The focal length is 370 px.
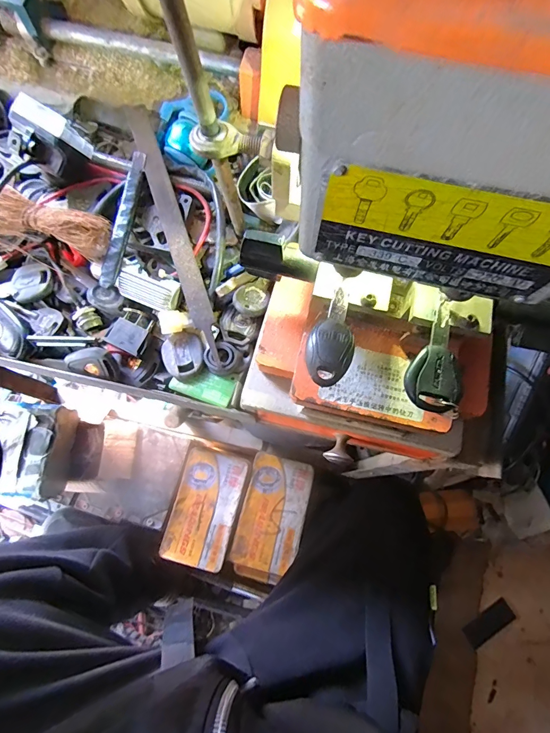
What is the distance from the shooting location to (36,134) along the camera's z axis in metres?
0.281

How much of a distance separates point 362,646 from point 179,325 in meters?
0.410

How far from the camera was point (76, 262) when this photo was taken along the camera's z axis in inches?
11.89

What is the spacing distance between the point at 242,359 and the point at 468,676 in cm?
80.2

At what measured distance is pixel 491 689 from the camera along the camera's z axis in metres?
0.677

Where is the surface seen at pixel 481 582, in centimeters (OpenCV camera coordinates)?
(40.8, 42.7, 72.7)

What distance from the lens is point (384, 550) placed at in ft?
1.588

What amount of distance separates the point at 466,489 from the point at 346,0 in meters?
0.715

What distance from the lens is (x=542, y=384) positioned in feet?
1.647

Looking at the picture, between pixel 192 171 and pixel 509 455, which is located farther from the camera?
pixel 509 455

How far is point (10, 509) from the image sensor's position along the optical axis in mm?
737

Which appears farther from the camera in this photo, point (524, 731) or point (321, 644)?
point (524, 731)

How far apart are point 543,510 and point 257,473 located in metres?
0.443

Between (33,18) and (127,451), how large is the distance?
1.699ft

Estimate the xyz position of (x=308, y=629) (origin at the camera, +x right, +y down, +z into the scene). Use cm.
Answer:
(3.7, 29.1, 40.6)

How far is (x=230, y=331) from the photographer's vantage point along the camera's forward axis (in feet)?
0.954

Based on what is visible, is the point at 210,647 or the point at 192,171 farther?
the point at 210,647

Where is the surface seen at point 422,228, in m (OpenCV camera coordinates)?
(0.049, -0.046, 0.123)

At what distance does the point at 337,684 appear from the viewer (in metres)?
0.400

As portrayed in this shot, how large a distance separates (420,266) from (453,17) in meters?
0.087

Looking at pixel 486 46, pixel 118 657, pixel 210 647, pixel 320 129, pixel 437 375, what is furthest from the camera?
pixel 210 647

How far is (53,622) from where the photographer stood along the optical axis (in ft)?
1.062

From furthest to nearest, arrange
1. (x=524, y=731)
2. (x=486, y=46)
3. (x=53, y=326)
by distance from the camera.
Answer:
(x=524, y=731), (x=53, y=326), (x=486, y=46)
